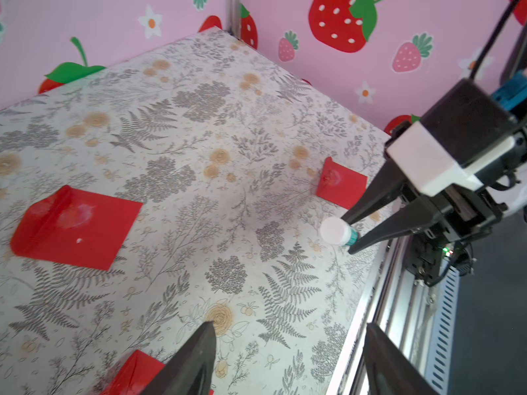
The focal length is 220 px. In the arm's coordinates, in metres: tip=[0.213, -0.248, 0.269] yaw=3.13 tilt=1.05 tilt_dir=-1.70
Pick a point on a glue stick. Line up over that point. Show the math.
Glue stick: pixel (337, 232)
Where the gripper would land: (257, 349)
Gap right in the picture ≈ 0.044 m
Gap up in the picture ≈ 0.070 m
Picture right, in the arm's axes = (cos(yaw), sin(yaw)) = (cos(3.13), sin(3.13)) = (-1.000, 0.012)
Picture up, in the arm's axes = (-sin(yaw), cos(yaw)) = (-0.012, -1.000)
Move = gap right · picture right + gap up · picture up = 0.044 · (-1.000, 0.012) + 0.070 · (-0.012, -1.000) = (-0.045, -0.069) m
Goal = tip + move = (0.213, -0.248) + (-0.045, -0.069) = (0.168, -0.317) m
Distance to move = √((-0.045)² + (-0.069)²) = 0.082 m
Lined up already (within 0.02 m)? 0.082 ≥ 0.02, so no
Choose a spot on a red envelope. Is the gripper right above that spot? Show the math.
Red envelope: pixel (73, 228)
Where the gripper would land: (257, 349)
Gap right in the picture ≈ -0.283 m
Gap up in the picture ≈ 0.141 m
Picture right, in the arm's axes = (cos(yaw), sin(yaw)) = (cos(3.13), sin(3.13)) = (-1.000, 0.012)
Picture up, in the arm's axes = (-sin(yaw), cos(yaw)) = (-0.012, -1.000)
Move = gap right · picture right + gap up · picture up = -0.283 · (-1.000, 0.012) + 0.141 · (-0.012, -1.000) = (0.281, -0.144) m
Goal = tip + move = (0.213, -0.248) + (0.281, -0.144) = (0.494, -0.392) m
Distance to move = √(0.281² + (-0.144)²) = 0.316 m
Lined up (within 0.02 m)? 0.316 ≥ 0.02, so no
